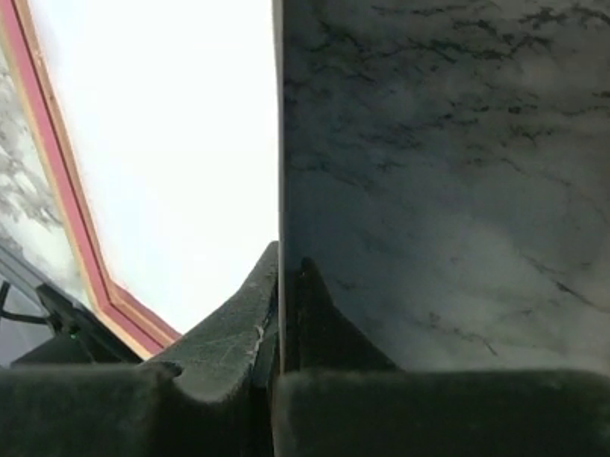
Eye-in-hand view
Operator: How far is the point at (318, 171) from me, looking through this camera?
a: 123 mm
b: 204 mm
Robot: b
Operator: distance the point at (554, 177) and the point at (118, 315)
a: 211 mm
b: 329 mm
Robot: b
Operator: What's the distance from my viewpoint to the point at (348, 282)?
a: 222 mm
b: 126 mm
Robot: a
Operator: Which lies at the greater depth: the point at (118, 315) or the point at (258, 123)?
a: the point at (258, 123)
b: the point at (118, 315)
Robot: b
